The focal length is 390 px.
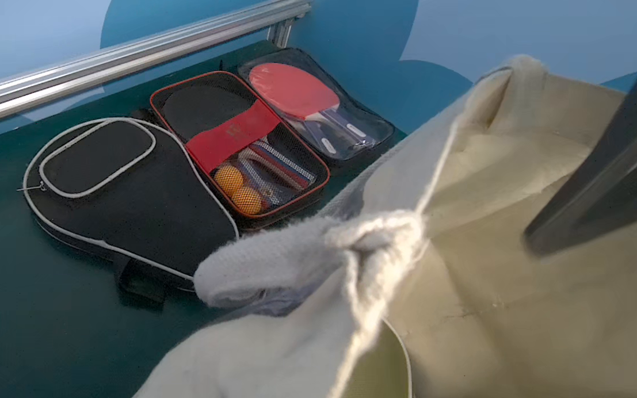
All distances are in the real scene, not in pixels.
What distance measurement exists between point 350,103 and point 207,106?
251 mm

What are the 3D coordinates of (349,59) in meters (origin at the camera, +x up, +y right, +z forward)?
(0.258, 0.054, 0.786)

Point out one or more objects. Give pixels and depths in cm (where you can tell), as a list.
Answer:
- clear pack [312, 102]
- black paddle case [115, 184]: 40.0 cm
- red-trimmed pack [241, 148]: 51.1 cm

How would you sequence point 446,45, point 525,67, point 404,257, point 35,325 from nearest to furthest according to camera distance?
1. point 404,257
2. point 525,67
3. point 35,325
4. point 446,45

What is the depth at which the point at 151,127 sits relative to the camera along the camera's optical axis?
46.4cm

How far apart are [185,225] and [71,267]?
0.404ft

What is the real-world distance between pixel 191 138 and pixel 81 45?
213mm

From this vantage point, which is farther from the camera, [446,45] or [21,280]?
[446,45]

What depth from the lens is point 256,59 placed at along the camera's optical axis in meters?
0.663

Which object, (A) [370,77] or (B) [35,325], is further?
(A) [370,77]

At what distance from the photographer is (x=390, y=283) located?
87mm

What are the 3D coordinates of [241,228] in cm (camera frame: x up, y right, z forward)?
(-3.5, -9.7, 46.5)

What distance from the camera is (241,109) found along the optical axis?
560mm

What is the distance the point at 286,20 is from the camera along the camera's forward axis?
2.543ft

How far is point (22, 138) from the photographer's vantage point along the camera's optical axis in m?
0.415

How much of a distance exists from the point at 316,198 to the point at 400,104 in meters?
0.327

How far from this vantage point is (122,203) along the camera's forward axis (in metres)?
0.390

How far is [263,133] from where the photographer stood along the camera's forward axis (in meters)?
0.544
